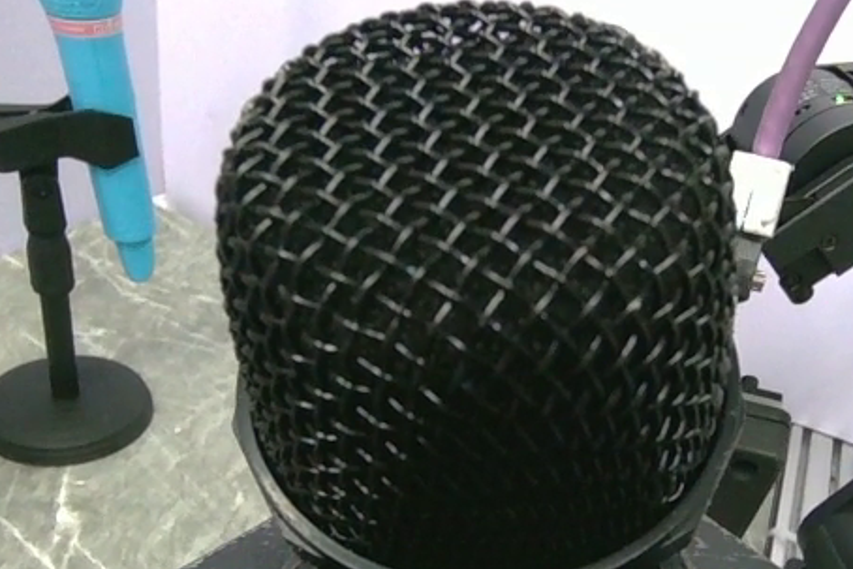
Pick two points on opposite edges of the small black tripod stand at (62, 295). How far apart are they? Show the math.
True span ≈ 23.6 cm
Edge pixels: (60, 100), (65, 464)
Span in the image = sqrt((65 - 60)^2 + (464 - 100)^2) = 364 px
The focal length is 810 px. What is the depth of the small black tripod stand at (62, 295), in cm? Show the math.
Depth = focal length * true span / span in the image = 810 * 23.6 / 364 = 52.5 cm
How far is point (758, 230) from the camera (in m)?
0.279
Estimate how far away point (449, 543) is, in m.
0.071
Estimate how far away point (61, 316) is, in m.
0.531
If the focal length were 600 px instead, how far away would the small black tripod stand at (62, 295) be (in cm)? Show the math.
Depth = focal length * true span / span in the image = 600 * 23.6 / 364 = 38.9 cm
